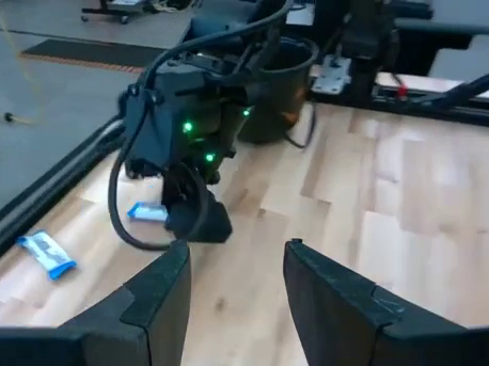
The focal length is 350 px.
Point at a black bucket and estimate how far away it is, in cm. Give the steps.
Location: (275, 112)
Edge pixels: (262, 143), (299, 39)
Apparent size = sqrt((299 - 262)^2 + (143 - 39)^2) = 110 px
Physical size ≈ 18.0 cm
Distance = focal length * physical size / apparent size = 350 * 18.0 / 110 = 57.3 cm
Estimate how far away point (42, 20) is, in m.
4.045
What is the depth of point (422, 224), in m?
0.435
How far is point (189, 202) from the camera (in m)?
0.365
